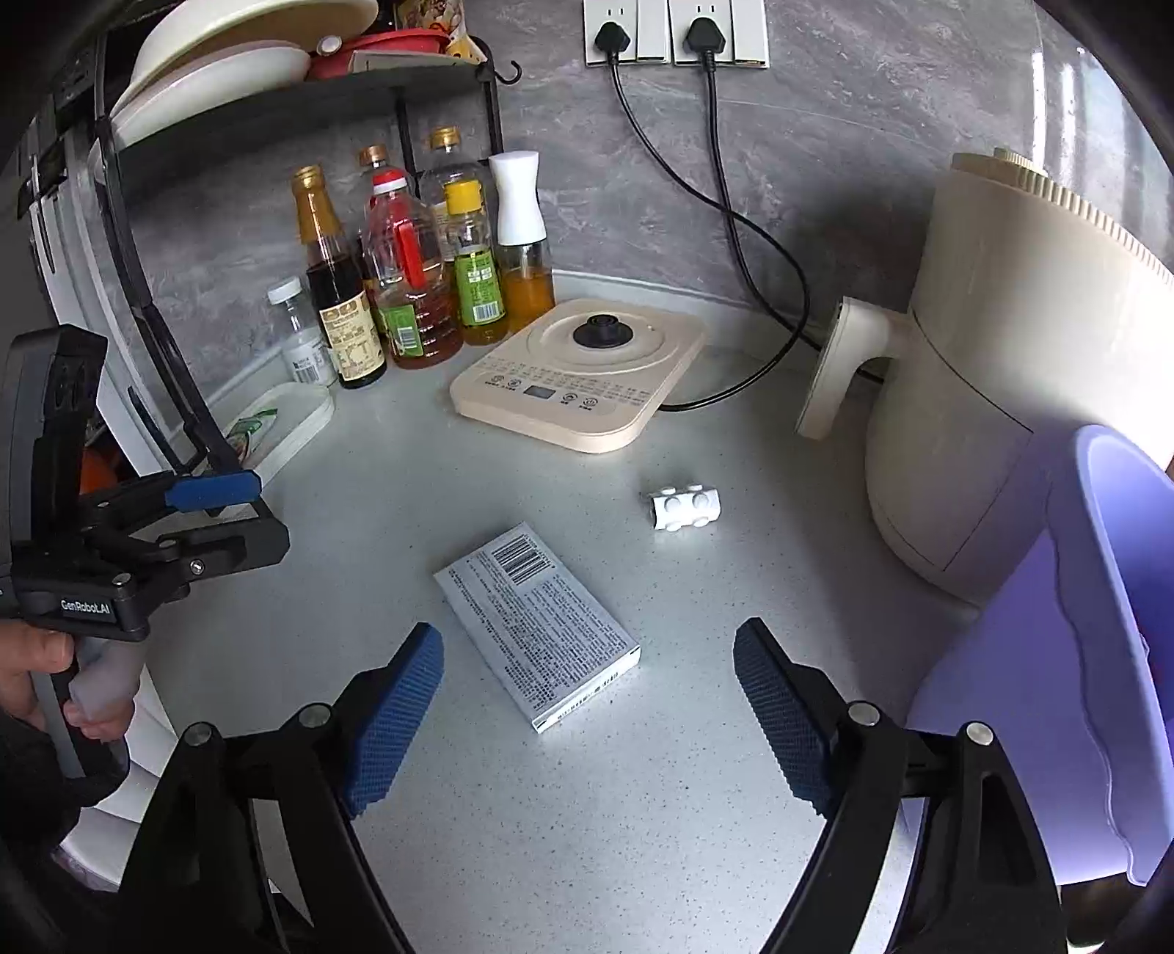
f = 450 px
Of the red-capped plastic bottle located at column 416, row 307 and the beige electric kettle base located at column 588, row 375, the red-capped plastic bottle is taller.
